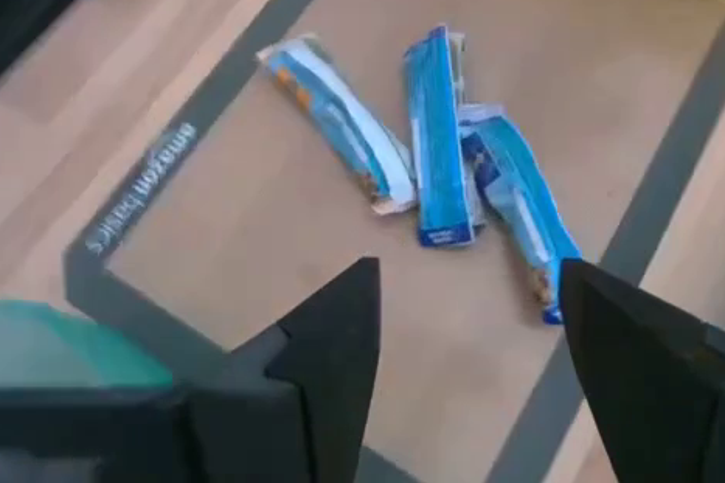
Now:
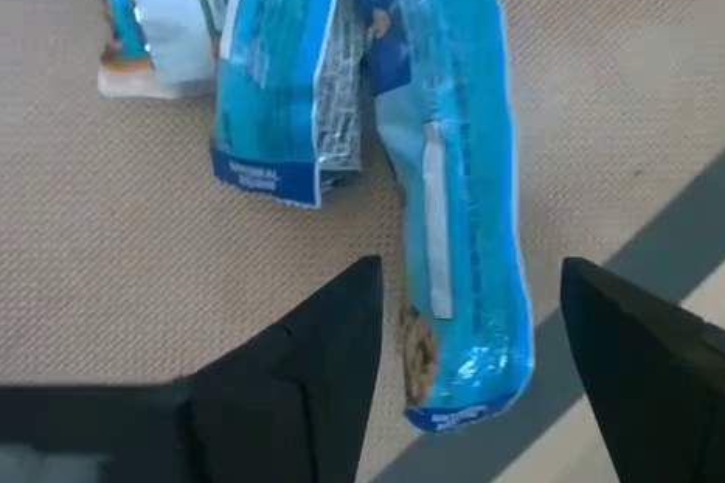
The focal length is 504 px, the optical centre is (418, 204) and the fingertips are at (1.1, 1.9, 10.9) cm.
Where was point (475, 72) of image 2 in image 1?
[524, 165]
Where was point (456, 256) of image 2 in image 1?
[544, 235]
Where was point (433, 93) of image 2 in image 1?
[511, 176]
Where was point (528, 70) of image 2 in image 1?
[544, 161]
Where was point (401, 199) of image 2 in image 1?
[506, 229]
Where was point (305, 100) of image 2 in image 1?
[460, 194]
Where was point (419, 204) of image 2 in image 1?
[519, 220]
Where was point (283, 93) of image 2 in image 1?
[449, 193]
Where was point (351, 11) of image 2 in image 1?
[465, 157]
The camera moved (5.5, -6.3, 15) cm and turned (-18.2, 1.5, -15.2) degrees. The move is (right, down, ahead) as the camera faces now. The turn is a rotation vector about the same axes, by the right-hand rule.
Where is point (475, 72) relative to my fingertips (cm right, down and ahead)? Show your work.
Match in image 1: (524, 165)
Lens distortion: small
With the camera's turn undone = (524, 165) rotated by (18.2, -1.5, 15.2) degrees = (546, 27)
Shift in x = 546 - 475 = 71 px
Pixels from centre = 546 - 418 = 128 px
Depth = (focal length * move right - pixels from centre * move ahead) / shift = (504 * 5.5 - 128 * 15) / 71 = (2772 - 1920) / 71 = 852 / 71 = 12.0 cm
Right of the camera = (x - centre x) * depth / focal length = (475 - 418) * 12.0 / 504 = 1.4 cm
Down from the camera = (y - centre y) * depth / focal length = (72 - 204) * 12.0 / 504 = -3.1 cm
From the fingertips = (right, down, depth) - fingertips = (1.4, -3.1, 12.0) - (1.1, 1.9, 10.9) = (0.3, -5.0, 1.1) cm
Would the fingertips close on that exact spot? no
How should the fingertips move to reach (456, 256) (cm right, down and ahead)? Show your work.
Match in image 1: (544, 235)
Lens distortion: small
With the camera's turn undone = (544, 235) rotated by (18.2, -1.5, 15.2) degrees = (541, 106)
Shift in y = 106 - 256 = -150 px
Pixels from centre = 106 - 204 = -98 px
Depth = (focal length * move down - pixels from centre * move ahead) / shift = (504 * (-6.3) - (-98) * 15) / (-150) = (-3175.2 - (-1470)) / (-150) = -1705.2 / (-150) = 11.4 cm
Right of the camera = (x - centre x) * depth / focal length = (456 - 418) * 11.4 / 504 = 0.9 cm
Down from the camera = (y - centre y) * depth / focal length = (256 - 204) * 11.4 / 504 = 1.2 cm
From the fingertips = (right, down, depth) - fingertips = (0.9, 1.2, 11.4) - (1.1, 1.9, 10.9) = (-0.2, -0.7, 0.5) cm
Would the fingertips close on that exact spot? maybe
